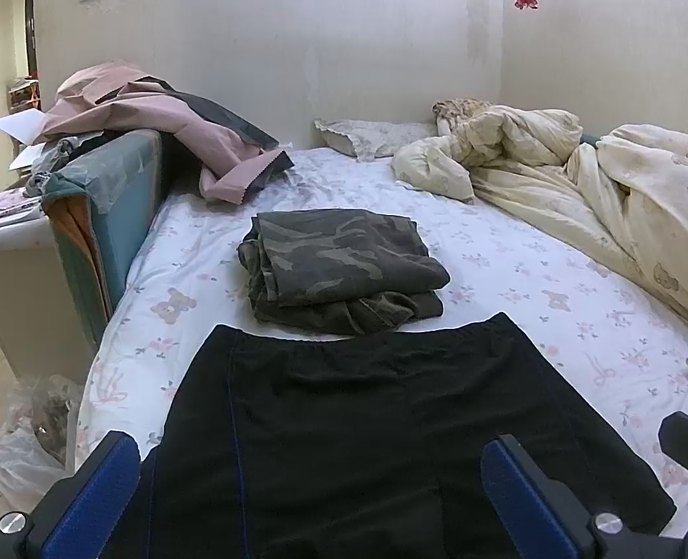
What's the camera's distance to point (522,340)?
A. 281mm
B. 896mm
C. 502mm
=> C
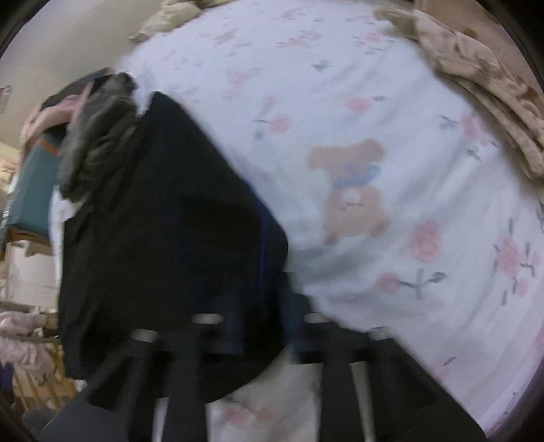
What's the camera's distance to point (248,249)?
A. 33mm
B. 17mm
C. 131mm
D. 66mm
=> C
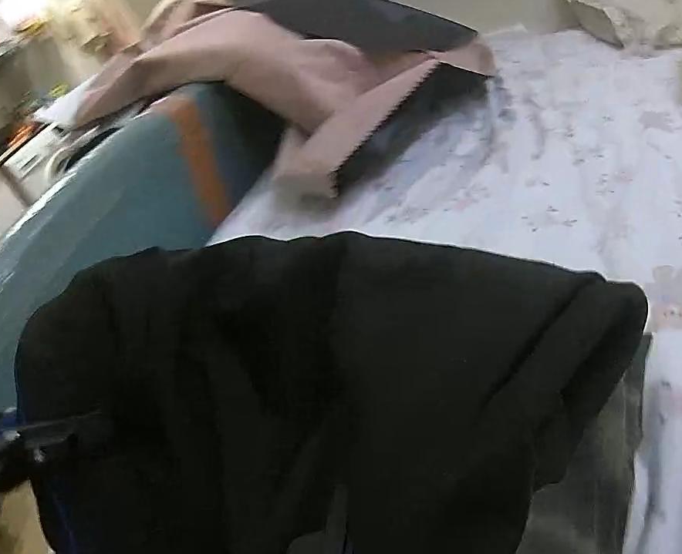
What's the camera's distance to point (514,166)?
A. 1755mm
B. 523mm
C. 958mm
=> B
